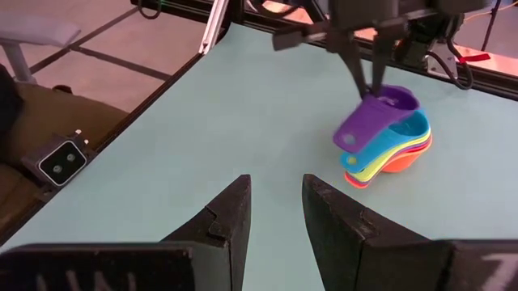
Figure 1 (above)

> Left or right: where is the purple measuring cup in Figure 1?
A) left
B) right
B
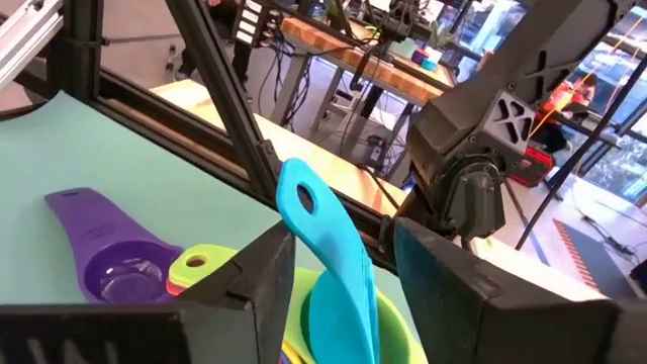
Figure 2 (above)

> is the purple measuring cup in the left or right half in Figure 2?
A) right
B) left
B
